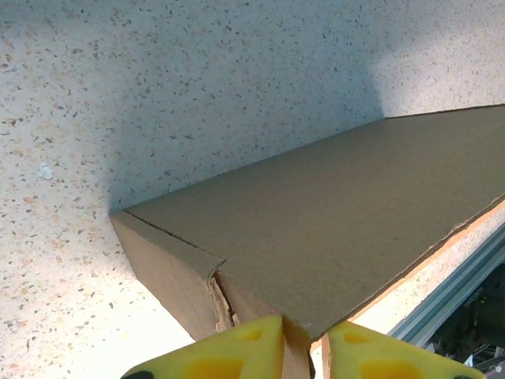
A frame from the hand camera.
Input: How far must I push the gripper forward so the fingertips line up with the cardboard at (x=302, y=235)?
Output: 45 mm
